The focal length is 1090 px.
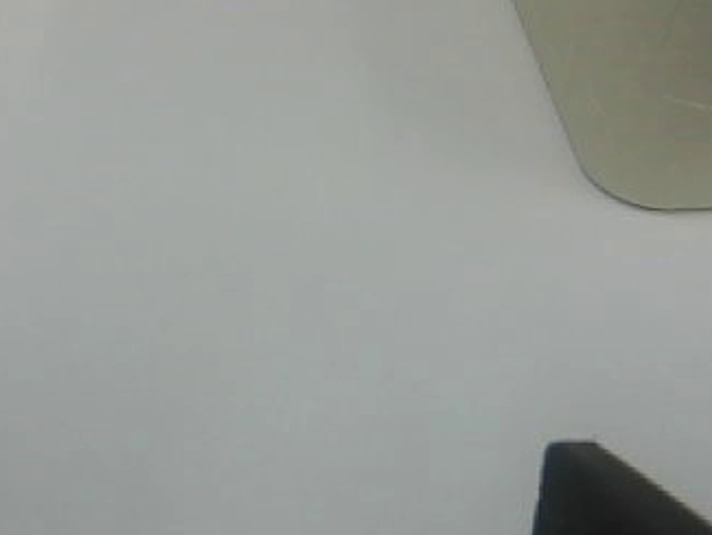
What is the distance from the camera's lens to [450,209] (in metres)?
0.463

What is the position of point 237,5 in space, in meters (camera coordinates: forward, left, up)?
(0.537, 0.058, 0.130)

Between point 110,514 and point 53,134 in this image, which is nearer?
point 110,514

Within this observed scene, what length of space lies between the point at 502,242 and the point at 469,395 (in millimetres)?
77

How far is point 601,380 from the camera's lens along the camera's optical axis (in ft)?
1.368

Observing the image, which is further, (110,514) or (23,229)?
(23,229)

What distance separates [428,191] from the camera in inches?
18.48

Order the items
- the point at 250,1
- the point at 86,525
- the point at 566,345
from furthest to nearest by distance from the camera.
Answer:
the point at 250,1
the point at 566,345
the point at 86,525

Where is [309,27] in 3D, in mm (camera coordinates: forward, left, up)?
(531, 22, 117)

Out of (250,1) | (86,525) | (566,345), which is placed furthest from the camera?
(250,1)

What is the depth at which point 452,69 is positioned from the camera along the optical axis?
0.522 metres

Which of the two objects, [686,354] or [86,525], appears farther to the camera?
[686,354]

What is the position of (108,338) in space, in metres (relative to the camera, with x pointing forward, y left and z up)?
(0.402, 0.092, -0.027)

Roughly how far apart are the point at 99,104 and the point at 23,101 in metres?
0.035

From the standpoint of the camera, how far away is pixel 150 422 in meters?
0.382

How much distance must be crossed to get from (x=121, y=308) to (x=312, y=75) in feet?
0.521

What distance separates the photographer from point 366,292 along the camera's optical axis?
0.431 metres

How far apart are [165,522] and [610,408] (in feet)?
0.537

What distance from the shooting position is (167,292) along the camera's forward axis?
41.9 centimetres

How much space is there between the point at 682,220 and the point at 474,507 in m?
0.168

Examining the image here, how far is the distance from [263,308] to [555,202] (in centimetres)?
13.6

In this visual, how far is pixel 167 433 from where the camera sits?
38.1cm

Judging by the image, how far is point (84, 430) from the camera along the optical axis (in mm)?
377
